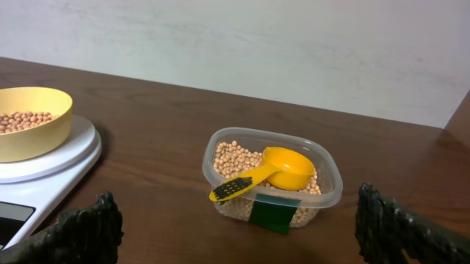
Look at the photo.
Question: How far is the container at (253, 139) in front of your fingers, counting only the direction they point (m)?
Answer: approximately 0.226 m

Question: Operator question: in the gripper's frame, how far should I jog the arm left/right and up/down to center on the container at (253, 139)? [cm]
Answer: right 2.8 cm, down 7.8 cm

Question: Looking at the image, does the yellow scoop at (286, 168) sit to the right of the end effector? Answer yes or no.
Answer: yes

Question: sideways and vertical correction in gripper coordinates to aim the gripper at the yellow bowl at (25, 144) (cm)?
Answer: left 22.0 cm, down 4.5 cm

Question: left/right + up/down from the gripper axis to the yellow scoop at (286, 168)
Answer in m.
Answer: right 0.064 m, down 0.089 m

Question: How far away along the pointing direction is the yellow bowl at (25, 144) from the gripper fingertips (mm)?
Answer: approximately 147 mm

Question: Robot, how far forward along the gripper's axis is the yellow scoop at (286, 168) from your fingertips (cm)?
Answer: approximately 17.1 cm

